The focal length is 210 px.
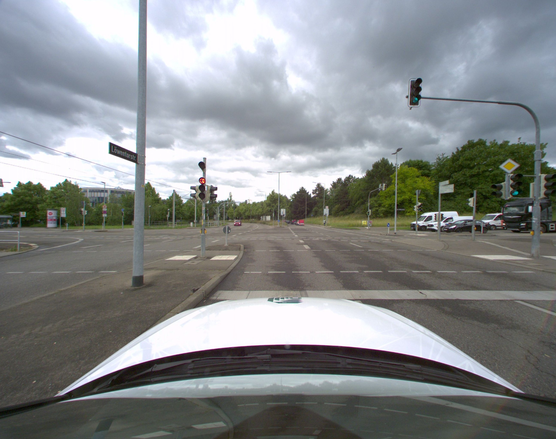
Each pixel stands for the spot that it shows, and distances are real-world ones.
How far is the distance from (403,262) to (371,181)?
167 feet

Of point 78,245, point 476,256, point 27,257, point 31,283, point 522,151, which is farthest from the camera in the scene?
point 522,151

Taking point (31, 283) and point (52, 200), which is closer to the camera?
point (31, 283)

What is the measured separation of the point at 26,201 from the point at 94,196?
17.7m

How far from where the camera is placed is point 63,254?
961 cm

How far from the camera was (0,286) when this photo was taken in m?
4.89

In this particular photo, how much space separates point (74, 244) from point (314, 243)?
15971mm

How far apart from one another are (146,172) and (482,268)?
9534 millimetres

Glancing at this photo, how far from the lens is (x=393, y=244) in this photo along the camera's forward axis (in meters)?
12.0

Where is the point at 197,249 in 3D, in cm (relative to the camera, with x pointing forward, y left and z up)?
(1074, 434, -157)

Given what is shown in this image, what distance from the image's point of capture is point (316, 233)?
23895mm

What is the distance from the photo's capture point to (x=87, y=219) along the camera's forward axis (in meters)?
46.1

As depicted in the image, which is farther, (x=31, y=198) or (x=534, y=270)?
(x=31, y=198)

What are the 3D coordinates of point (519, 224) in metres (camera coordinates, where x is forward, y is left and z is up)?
(21.96, -25.04, -0.66)

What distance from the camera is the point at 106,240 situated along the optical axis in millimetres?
16260

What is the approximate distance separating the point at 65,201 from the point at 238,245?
5491 centimetres

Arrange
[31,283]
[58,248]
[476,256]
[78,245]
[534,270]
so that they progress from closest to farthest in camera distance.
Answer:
[31,283]
[534,270]
[476,256]
[58,248]
[78,245]

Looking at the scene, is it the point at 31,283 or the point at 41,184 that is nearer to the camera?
the point at 31,283

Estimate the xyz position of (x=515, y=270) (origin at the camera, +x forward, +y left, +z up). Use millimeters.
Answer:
(5964, -6686, -1483)

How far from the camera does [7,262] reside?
7.76 meters

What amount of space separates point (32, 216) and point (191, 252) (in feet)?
240

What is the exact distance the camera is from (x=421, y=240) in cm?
1374

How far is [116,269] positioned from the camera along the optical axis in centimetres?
648
